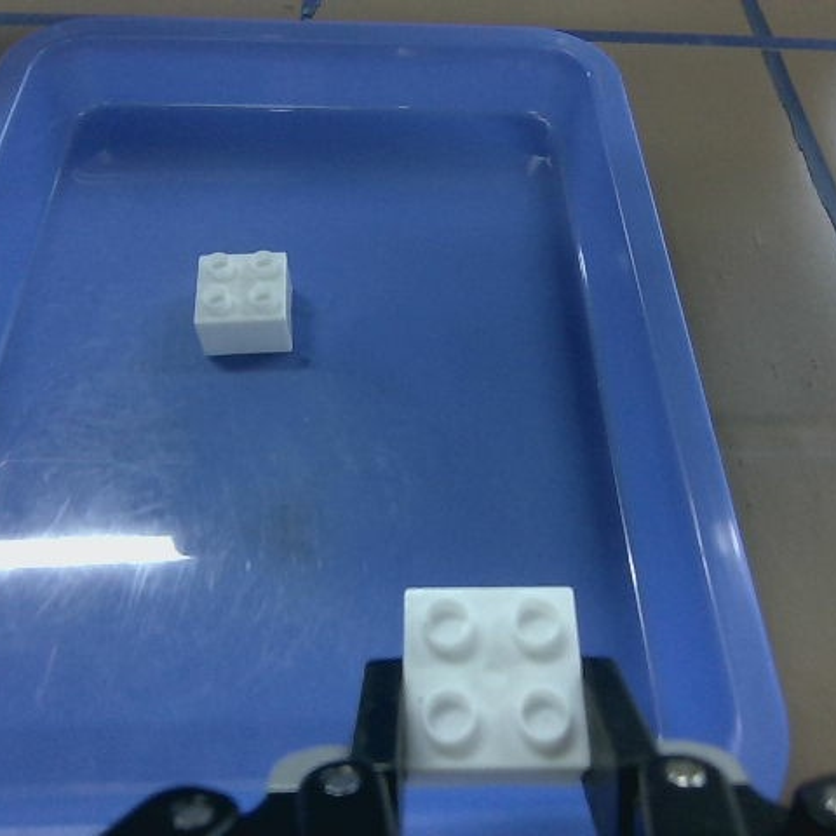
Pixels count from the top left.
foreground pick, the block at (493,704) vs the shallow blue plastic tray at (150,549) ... block
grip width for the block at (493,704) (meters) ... 0.030
